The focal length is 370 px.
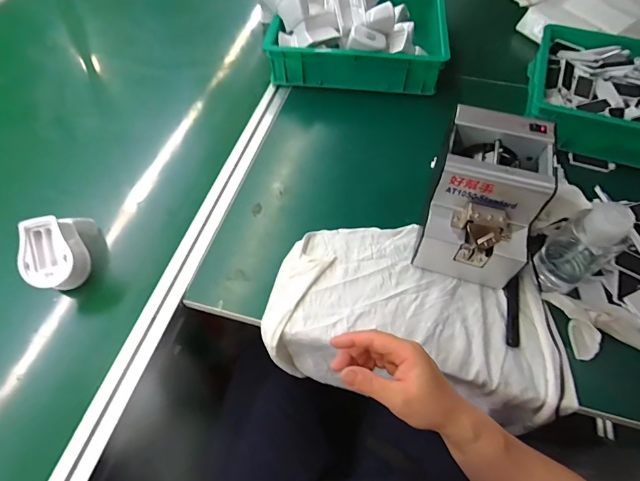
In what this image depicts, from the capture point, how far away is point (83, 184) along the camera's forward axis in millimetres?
692

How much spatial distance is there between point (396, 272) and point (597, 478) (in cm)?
84.4

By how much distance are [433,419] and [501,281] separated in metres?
0.223

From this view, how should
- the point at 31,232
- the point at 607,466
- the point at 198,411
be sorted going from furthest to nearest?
the point at 607,466 → the point at 198,411 → the point at 31,232

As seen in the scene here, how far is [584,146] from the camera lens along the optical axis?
2.063ft

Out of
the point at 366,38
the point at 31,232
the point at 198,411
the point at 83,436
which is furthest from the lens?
the point at 366,38

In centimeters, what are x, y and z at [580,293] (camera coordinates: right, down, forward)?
(34.4, 7.0, 49.4)

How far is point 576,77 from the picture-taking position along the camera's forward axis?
669mm

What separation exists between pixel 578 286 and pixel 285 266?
0.393 m

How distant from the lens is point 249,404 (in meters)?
0.560

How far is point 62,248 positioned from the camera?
48.2 cm

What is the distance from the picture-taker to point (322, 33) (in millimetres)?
688

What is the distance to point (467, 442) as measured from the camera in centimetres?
36.0

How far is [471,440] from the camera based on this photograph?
359 mm

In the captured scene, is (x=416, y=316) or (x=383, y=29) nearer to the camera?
(x=416, y=316)

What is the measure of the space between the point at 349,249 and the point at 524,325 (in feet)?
0.811

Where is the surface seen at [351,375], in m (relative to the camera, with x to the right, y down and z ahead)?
(0.029, 0.128, 0.354)

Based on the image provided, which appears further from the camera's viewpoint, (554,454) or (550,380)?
(554,454)

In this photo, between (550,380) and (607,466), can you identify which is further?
(607,466)

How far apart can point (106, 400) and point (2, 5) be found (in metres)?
1.024

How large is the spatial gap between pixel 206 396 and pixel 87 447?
0.167 metres

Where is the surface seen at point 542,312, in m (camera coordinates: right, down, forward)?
(0.282, 0.092, 0.473)

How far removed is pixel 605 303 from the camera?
0.491 metres
